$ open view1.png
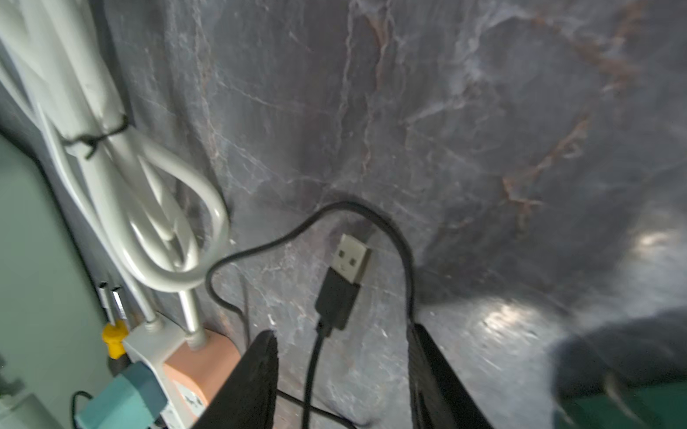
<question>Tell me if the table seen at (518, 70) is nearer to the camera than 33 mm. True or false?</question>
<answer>False</answer>
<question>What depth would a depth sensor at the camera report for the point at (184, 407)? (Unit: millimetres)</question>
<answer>240</answer>
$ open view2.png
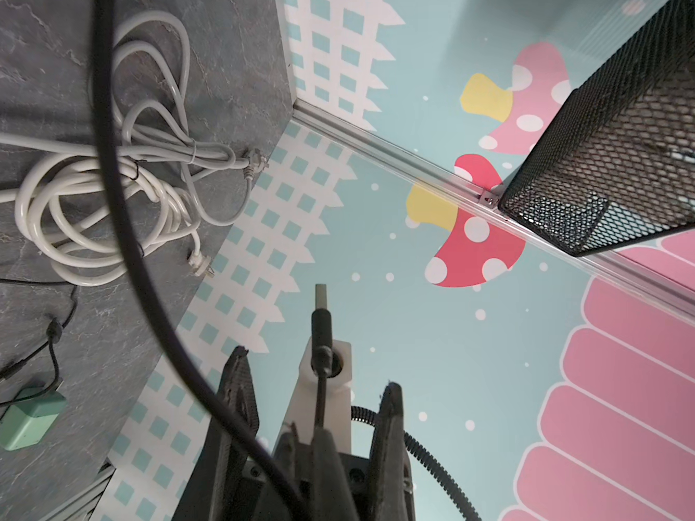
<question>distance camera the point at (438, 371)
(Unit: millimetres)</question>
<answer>656</answer>
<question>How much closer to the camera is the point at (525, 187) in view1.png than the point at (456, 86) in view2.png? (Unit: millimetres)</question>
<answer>428</answer>
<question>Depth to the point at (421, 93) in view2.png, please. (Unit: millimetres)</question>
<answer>537</answer>
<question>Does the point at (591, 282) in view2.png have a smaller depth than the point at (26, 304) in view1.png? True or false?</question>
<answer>False</answer>
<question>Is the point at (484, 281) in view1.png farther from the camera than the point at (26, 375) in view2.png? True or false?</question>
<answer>False</answer>
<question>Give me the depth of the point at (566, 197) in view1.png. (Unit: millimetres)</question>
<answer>68</answer>
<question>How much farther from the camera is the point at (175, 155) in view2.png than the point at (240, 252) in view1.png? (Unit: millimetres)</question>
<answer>165</answer>
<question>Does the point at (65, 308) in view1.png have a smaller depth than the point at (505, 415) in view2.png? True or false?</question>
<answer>True</answer>
